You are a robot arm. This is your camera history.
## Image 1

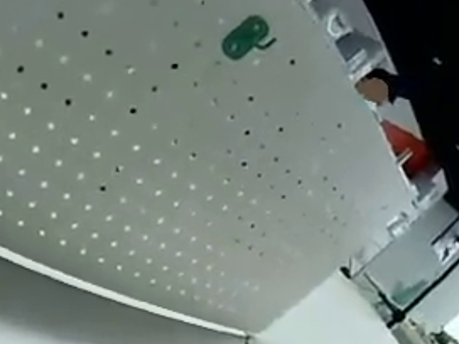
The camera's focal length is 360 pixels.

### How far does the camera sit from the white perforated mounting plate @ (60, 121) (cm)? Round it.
28 centimeters

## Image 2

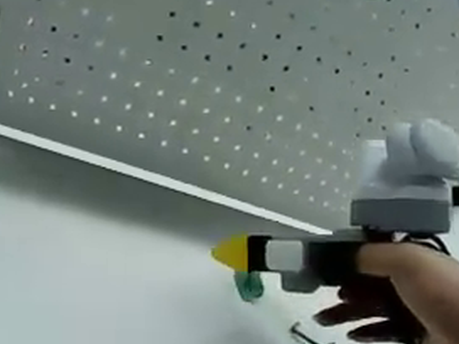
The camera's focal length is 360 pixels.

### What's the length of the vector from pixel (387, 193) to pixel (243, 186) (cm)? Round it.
24 centimeters

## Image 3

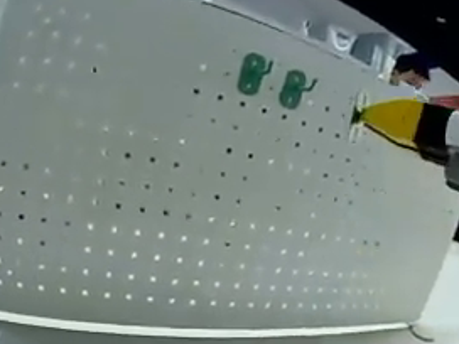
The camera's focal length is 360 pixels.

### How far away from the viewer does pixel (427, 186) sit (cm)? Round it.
49 centimeters

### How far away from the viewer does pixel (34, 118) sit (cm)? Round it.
31 centimeters

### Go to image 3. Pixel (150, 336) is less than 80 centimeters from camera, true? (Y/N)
Y

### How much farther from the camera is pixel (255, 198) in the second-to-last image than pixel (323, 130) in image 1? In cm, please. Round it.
6 centimeters

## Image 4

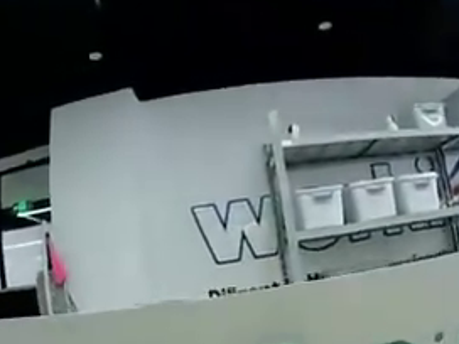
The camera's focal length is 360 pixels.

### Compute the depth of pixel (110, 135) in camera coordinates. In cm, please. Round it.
276 centimeters

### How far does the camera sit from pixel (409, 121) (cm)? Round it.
250 centimeters

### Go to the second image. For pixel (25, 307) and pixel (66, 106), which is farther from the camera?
Pixel (66, 106)

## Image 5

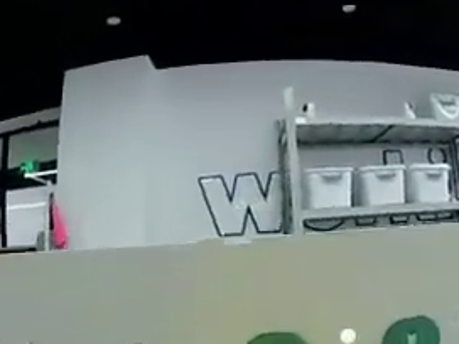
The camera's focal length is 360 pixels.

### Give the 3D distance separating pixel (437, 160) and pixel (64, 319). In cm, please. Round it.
324 centimeters

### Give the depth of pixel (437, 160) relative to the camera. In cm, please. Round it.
276 centimeters

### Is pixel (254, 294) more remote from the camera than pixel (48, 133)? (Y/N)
N

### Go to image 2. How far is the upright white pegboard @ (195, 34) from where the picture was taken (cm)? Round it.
33 centimeters

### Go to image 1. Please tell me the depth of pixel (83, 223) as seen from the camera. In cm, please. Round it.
34 centimeters

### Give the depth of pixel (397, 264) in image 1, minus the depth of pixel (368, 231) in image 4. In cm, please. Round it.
191 centimeters

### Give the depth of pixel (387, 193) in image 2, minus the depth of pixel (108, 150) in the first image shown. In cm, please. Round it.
-11 centimeters

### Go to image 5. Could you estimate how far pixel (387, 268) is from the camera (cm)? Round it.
12 centimeters

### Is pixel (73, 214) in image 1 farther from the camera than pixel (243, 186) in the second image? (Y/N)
N

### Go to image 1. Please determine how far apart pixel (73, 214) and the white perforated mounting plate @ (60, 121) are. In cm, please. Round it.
10 centimeters

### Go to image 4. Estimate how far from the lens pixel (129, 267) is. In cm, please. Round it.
246 centimeters

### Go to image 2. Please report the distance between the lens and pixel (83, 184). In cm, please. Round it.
35 centimeters

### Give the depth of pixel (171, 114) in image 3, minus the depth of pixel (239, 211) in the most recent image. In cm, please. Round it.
-228 centimeters

